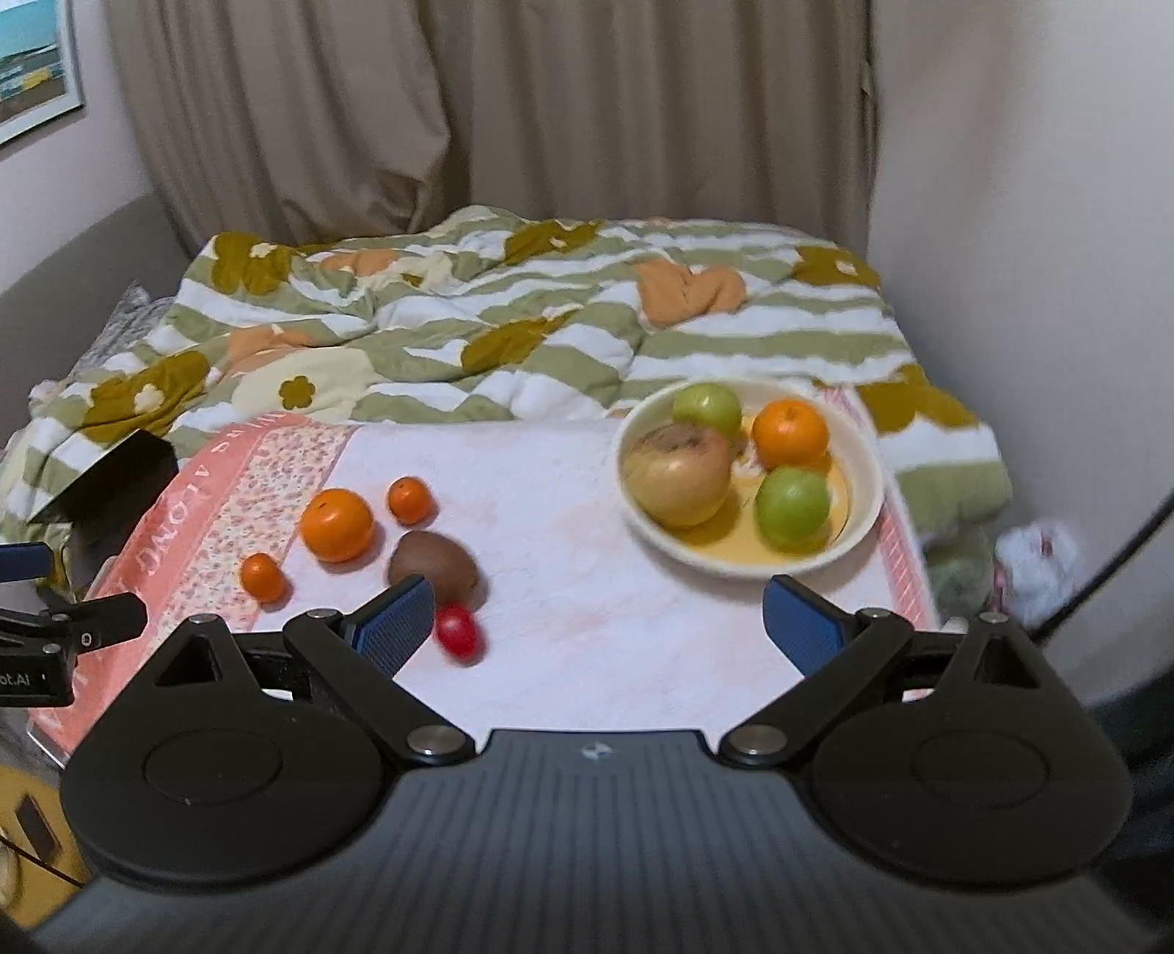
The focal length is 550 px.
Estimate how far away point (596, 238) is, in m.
1.178
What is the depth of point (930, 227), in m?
0.918
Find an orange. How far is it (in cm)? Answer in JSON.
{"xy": [336, 525], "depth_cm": 35.7}
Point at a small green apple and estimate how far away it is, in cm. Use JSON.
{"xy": [792, 505], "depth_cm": 33.2}
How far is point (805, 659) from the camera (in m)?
0.107
